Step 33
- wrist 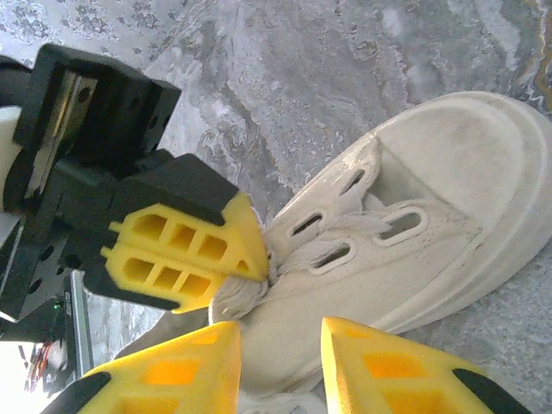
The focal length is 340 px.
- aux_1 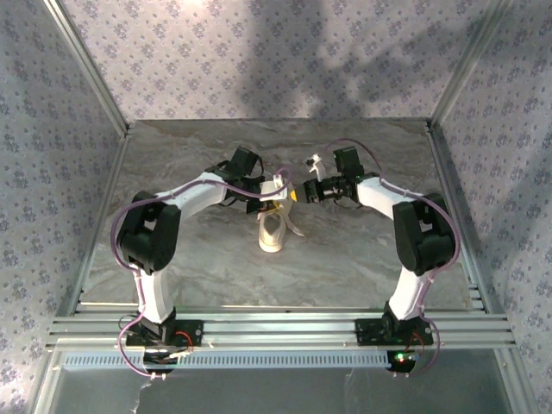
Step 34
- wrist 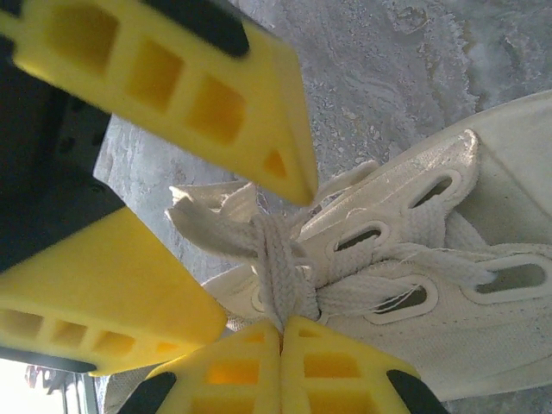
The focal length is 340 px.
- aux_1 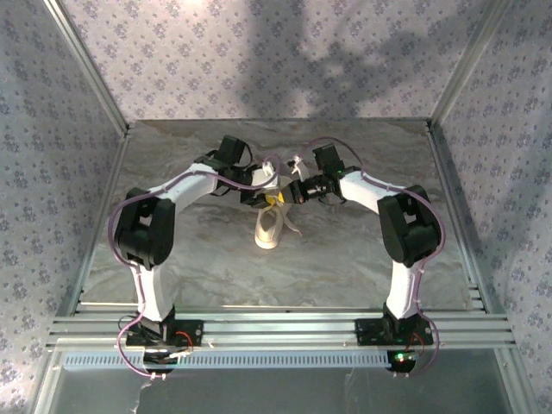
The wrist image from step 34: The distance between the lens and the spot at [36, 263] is 9.2 cm.
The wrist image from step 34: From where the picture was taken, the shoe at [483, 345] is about 9.5 cm away.
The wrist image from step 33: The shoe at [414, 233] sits 13.2 cm from the camera.
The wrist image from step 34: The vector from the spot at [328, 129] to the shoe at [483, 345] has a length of 15.9 cm.
